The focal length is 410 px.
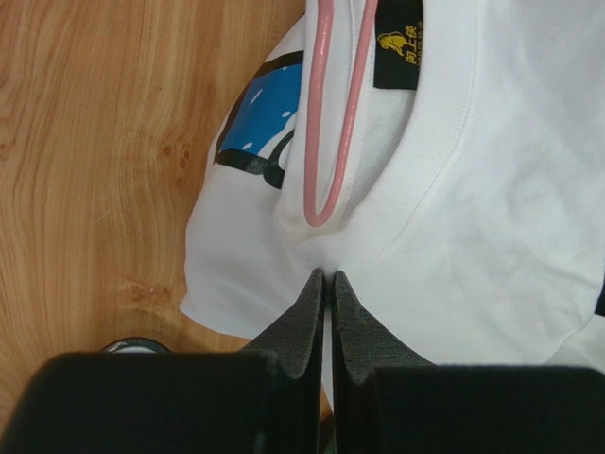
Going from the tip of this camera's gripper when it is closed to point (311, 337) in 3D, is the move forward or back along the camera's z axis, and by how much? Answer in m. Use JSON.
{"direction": "back", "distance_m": 0.062}

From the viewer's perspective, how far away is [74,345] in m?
0.277

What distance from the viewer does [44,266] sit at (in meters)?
0.263

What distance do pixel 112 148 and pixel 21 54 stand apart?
65 millimetres

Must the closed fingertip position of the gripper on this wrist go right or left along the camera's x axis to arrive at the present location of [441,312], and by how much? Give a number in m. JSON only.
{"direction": "right", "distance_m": 0.055}

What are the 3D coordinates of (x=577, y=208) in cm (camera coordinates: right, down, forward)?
(12.7, -0.9, 17.8)

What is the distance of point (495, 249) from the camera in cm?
18.4

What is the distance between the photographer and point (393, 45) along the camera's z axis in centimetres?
17.5

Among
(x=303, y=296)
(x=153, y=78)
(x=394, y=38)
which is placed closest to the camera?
(x=303, y=296)

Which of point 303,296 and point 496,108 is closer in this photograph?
point 303,296

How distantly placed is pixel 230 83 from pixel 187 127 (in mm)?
35

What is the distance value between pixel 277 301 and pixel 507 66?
151 mm

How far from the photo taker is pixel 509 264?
0.183m

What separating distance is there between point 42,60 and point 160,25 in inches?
2.66

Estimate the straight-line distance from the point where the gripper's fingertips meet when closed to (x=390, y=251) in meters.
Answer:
0.043

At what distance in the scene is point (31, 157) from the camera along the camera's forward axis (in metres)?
0.245

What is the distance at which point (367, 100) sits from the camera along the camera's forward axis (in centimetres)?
17.6

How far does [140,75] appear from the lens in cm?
23.1

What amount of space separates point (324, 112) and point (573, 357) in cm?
23.4

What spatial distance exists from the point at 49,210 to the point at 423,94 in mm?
223

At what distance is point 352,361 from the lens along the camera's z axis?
0.237ft

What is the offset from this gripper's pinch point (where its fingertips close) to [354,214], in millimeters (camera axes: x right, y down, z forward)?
(12, -25, 23)

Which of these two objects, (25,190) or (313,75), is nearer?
(313,75)

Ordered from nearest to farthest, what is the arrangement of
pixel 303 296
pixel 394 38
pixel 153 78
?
1. pixel 303 296
2. pixel 394 38
3. pixel 153 78

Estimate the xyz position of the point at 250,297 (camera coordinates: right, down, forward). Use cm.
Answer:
(-2.5, 3.4, 20.0)

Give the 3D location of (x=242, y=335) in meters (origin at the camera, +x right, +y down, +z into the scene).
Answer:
(-0.030, 0.055, 0.211)
